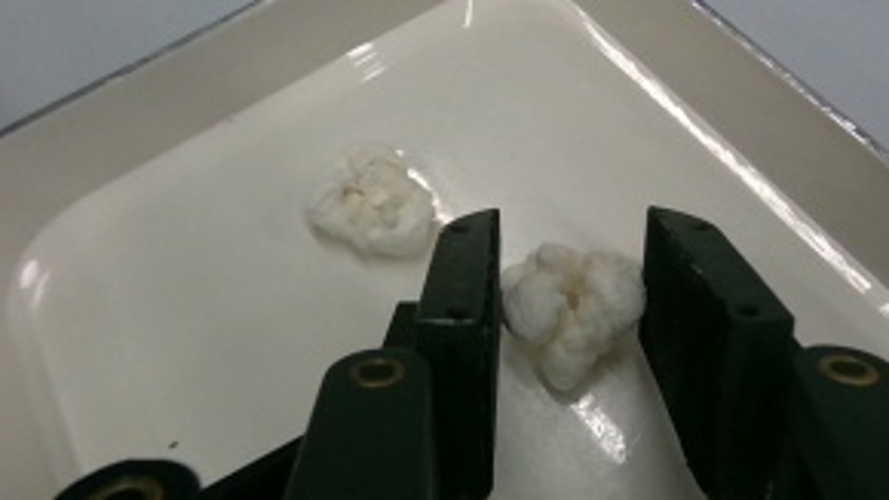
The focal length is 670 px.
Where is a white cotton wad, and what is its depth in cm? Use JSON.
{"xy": [574, 292], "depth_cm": 10.6}
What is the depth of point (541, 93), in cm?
14.3
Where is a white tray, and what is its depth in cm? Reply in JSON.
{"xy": [127, 308], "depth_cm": 12.4}
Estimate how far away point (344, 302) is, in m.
0.121
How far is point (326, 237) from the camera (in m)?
0.128
